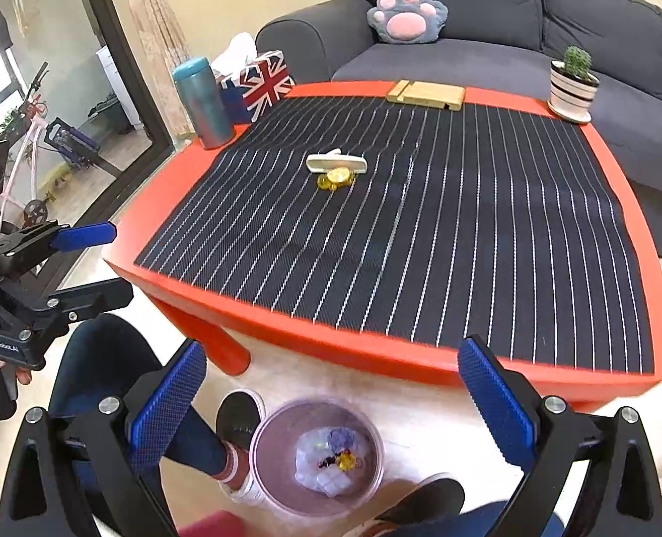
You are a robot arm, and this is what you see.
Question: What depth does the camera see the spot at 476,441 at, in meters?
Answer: 0.535 m.

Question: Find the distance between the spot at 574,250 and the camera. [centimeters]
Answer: 23.8 cm.

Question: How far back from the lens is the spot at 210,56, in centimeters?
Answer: 118.0 cm.

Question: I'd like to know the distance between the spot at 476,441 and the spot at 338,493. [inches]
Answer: 12.1 in.

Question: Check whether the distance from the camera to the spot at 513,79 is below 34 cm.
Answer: No.

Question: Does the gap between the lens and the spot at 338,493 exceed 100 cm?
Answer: No.

